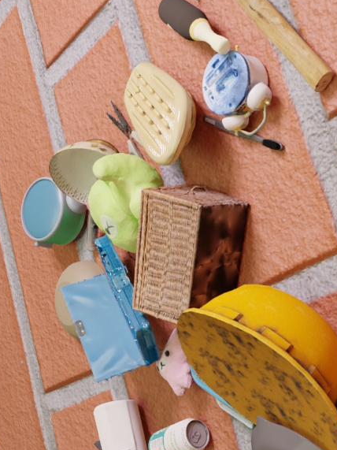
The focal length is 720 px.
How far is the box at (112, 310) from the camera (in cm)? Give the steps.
Edges: (96, 239), (144, 365)
Physical span across the view ≈ 21.6 cm
Span in the image = √((144 - 96)² + (365 - 239)²) = 135 px
Distance from the camera = focal length · physical span / span in the image = 720 · 21.6 / 135 = 115.2 cm
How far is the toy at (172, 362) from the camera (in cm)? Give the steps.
Edges: (169, 336), (189, 388)
Physical span across the view ≈ 8.6 cm
Span in the image = √((189 - 169)² + (388 - 336)²) = 56 px
Distance from the camera = focal length · physical span / span in the image = 720 · 8.6 / 56 = 110.6 cm
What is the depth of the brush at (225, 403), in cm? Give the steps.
Edges: (190, 372), (252, 428)
Physical span across the view ≈ 12.2 cm
Span in the image = √((252 - 190)² + (428 - 372)²) = 84 px
Distance from the camera = focal length · physical span / span in the image = 720 · 12.2 / 84 = 104.6 cm
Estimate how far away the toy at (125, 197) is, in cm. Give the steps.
Edges: (146, 161), (113, 244)
Physical span across the view ≈ 14.1 cm
Span in the image = √((146 - 113)² + (244 - 161)²) = 89 px
Distance from the camera = focal length · physical span / span in the image = 720 · 14.1 / 89 = 114.1 cm
